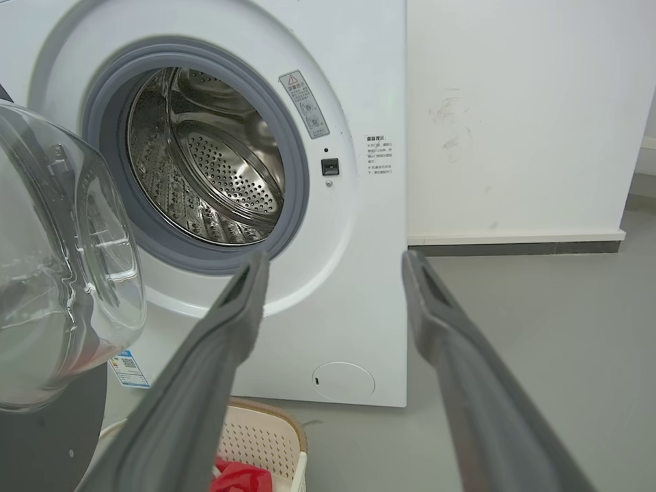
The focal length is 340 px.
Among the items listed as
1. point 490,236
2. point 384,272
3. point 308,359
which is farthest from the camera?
point 490,236

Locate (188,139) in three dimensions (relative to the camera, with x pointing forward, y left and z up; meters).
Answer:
(0.845, 0.352, 0.270)

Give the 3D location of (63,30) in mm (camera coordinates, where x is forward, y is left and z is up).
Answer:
(402, 329, 269)

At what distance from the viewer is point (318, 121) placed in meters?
0.416

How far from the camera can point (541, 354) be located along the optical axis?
0.733 m

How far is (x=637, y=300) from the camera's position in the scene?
838 millimetres

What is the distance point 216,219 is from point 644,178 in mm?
1754

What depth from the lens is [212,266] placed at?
0.551 metres

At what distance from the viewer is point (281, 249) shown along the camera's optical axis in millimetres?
517

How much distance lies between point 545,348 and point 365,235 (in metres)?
0.575

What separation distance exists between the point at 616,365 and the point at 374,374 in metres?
0.530

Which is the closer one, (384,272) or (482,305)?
(384,272)

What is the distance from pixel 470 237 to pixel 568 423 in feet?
1.945

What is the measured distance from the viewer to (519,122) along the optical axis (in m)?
0.903

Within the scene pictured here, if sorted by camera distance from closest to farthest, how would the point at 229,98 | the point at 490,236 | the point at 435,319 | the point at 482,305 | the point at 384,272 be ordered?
the point at 435,319 → the point at 384,272 → the point at 229,98 → the point at 482,305 → the point at 490,236

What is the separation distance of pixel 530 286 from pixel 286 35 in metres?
0.909

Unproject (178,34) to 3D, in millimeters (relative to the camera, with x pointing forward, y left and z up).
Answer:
(389, 178, 250)

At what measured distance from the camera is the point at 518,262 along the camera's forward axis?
1.051 m

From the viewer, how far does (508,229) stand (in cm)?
104.1

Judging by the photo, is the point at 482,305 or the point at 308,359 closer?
the point at 308,359

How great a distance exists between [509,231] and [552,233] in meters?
0.131

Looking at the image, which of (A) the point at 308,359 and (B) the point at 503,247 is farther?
(B) the point at 503,247

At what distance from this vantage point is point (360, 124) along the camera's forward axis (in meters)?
0.393
